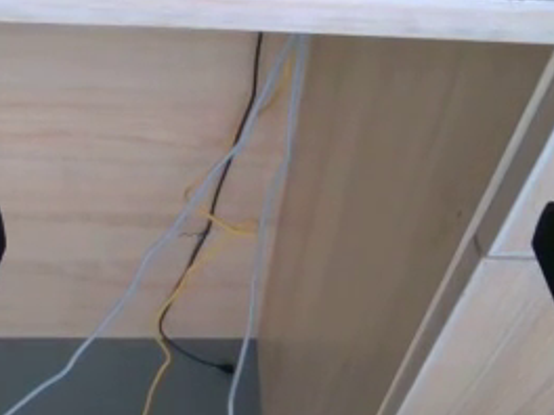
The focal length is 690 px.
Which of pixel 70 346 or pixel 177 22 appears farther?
pixel 70 346

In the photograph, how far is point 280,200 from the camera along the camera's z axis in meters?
1.034

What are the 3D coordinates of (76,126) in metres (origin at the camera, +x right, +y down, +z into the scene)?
(-0.277, -0.109, 0.931)

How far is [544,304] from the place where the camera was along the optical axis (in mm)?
420

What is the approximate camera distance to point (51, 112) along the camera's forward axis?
0.913 meters

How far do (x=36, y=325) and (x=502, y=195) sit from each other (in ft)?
3.470

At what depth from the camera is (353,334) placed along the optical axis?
2.031ft

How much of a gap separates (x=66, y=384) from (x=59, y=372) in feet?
0.091

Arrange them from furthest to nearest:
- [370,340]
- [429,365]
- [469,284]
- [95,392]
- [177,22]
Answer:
[95,392], [370,340], [429,365], [469,284], [177,22]

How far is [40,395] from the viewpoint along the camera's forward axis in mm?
1173

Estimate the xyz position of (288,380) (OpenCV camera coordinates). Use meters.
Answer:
(0.013, 0.242, 0.946)

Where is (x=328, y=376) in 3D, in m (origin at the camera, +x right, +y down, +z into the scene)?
(0.051, 0.176, 0.707)

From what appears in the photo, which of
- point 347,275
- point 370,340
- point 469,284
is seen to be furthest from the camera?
point 347,275

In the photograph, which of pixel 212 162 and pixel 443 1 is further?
pixel 212 162

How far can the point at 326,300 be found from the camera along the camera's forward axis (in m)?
0.730

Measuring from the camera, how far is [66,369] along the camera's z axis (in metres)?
1.205

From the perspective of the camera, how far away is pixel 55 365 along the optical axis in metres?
1.212

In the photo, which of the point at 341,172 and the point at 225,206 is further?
the point at 225,206

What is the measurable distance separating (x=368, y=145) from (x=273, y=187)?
433 mm

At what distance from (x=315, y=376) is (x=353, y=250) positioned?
0.201 metres

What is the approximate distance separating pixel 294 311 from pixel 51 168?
0.405 meters

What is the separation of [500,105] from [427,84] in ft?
0.369

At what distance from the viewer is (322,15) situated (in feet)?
0.846
